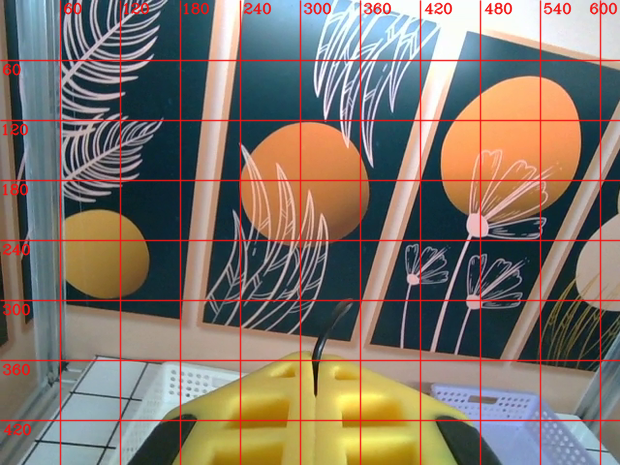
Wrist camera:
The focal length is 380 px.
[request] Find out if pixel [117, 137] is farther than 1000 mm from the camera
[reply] No
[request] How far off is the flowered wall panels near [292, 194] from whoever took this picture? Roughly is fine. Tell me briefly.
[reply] It's 681 mm away.
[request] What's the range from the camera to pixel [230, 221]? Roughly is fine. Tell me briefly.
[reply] Looks like 692 mm.
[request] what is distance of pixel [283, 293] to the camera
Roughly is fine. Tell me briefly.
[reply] 752 mm.
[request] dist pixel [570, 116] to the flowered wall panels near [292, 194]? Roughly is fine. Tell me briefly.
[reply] ~506 mm
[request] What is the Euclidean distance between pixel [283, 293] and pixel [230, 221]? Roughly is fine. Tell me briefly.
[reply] Best guess: 176 mm.
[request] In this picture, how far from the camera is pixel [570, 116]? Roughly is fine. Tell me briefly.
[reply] Roughly 664 mm from the viewpoint.
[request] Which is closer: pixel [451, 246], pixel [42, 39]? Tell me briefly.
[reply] Looks like pixel [42, 39].
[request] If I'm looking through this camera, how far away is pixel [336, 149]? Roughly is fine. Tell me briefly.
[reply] Somewhere near 658 mm.
